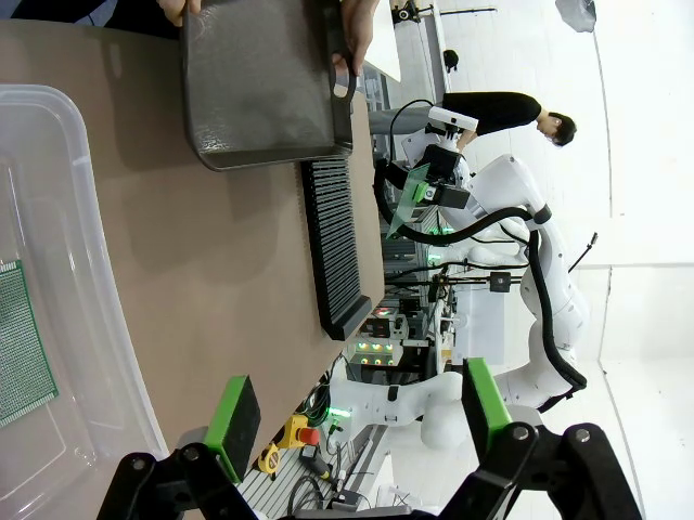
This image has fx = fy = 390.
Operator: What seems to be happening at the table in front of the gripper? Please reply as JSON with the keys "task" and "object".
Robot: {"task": "a person is holding or placing an object at the table", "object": "dark grey tray"}
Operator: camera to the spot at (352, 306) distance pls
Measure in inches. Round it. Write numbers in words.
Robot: Thirty-four inches
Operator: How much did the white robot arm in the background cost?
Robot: The photo can't tell me what the robot arm cost.
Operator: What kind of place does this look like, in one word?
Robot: Lab
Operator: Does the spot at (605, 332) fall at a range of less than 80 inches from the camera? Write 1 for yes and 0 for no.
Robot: 0
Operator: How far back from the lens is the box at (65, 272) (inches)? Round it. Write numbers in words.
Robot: Nine inches
